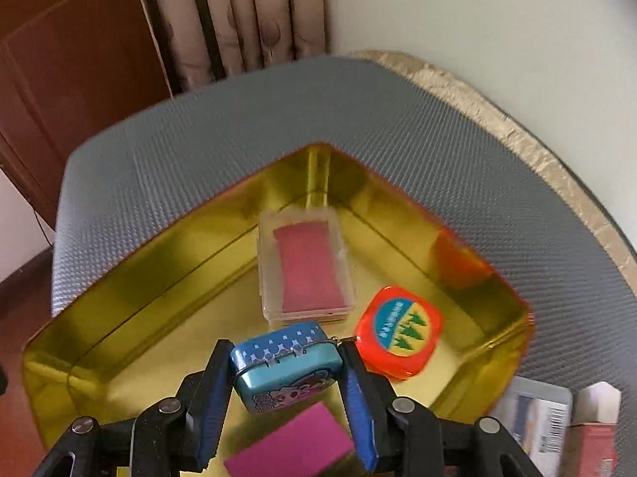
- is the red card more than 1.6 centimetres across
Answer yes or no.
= Yes
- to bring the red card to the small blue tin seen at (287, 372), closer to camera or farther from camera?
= closer
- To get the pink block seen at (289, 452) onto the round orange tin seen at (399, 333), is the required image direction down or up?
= up
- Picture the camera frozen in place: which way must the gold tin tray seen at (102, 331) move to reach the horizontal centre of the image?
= right
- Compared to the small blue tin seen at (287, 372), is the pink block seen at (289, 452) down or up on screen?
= down
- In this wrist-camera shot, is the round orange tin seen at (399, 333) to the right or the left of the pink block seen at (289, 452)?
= right
